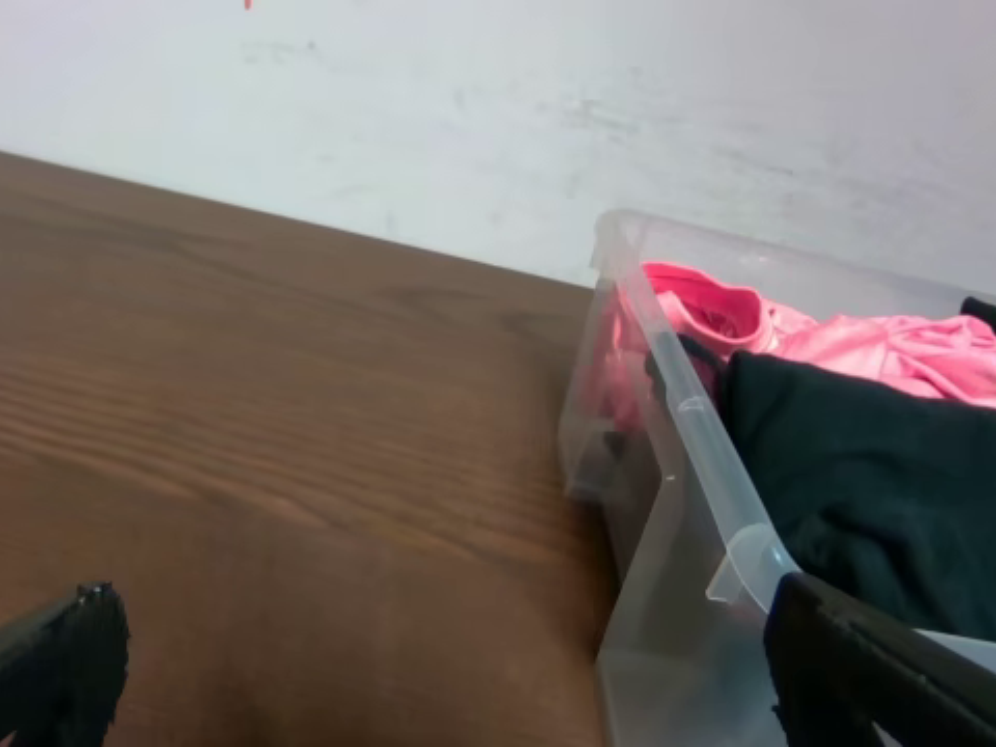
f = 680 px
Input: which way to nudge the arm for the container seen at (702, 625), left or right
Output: right
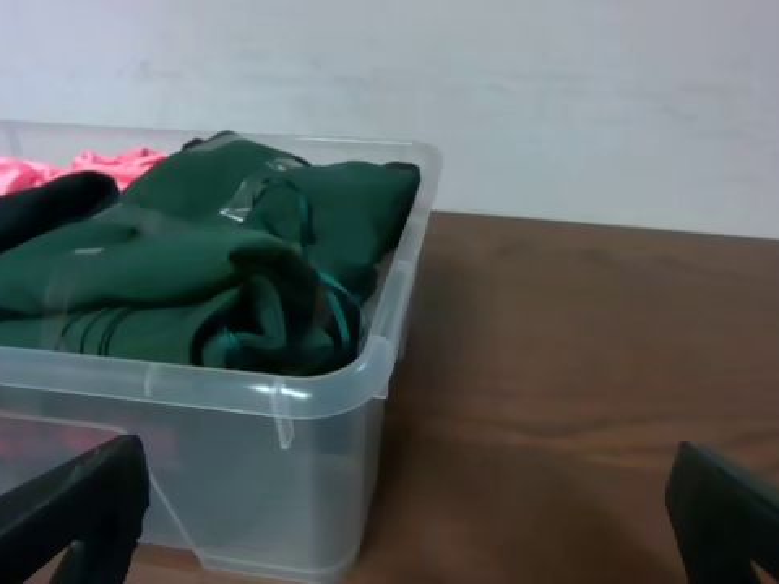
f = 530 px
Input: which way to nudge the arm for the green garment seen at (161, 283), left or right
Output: left
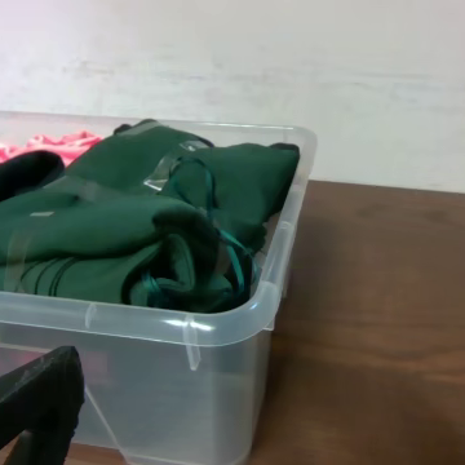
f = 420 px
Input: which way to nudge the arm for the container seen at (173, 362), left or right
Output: left
